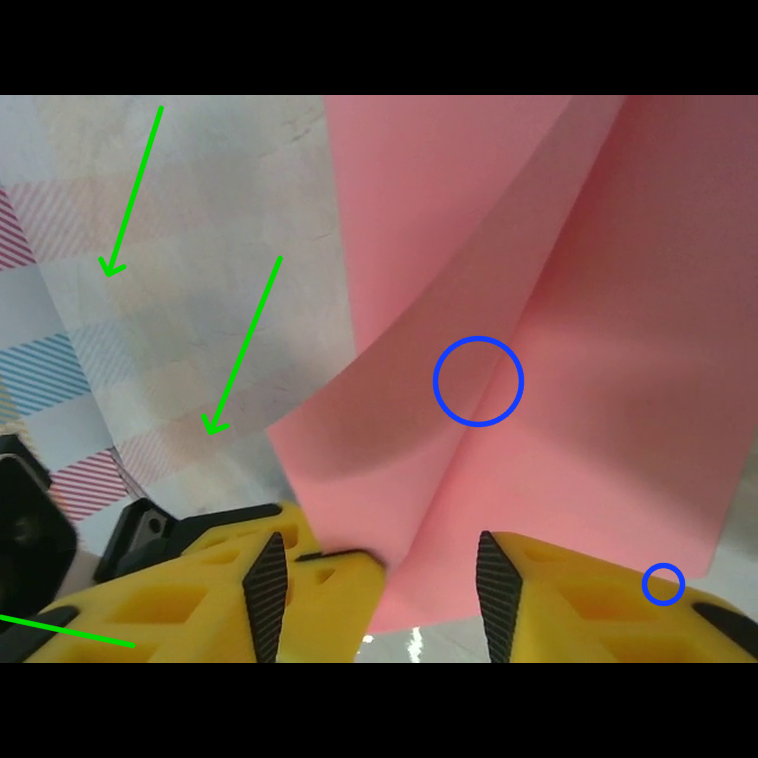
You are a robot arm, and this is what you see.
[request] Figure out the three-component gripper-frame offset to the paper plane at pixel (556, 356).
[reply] 3.7 centimeters to the right, 3.4 centimeters up, 2.2 centimeters forward
